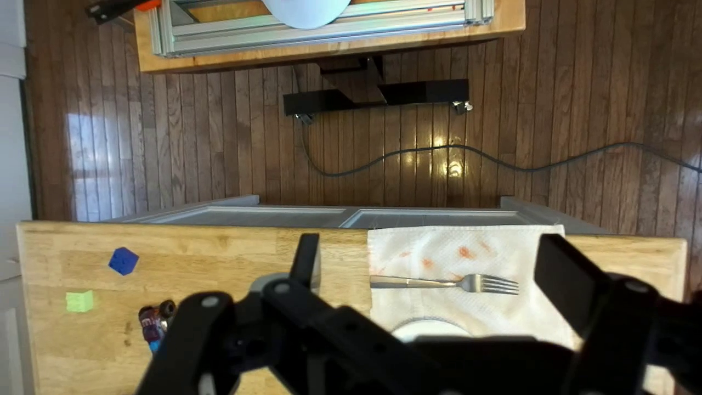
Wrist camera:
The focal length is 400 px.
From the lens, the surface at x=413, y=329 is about 2 feet away.
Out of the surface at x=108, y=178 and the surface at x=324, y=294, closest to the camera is the surface at x=324, y=294.
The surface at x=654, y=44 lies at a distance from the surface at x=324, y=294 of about 5 feet.
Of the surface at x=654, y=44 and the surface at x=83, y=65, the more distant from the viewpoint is the surface at x=83, y=65.
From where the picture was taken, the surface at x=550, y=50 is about 5 feet away.
